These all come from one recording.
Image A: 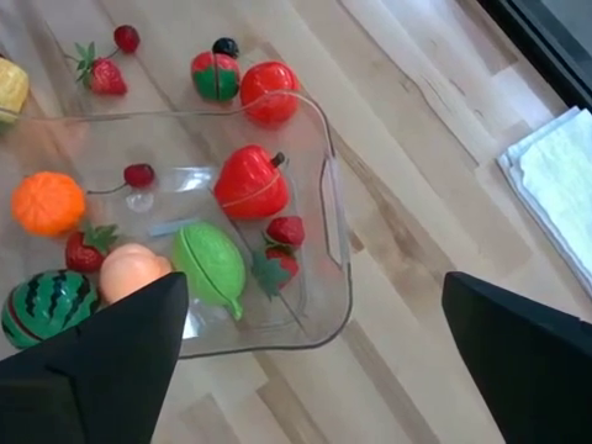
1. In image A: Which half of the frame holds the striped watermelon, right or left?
left
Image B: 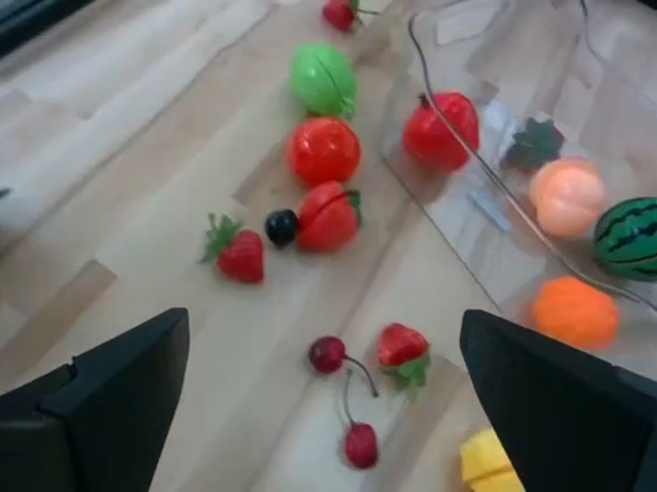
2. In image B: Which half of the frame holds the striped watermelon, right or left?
right
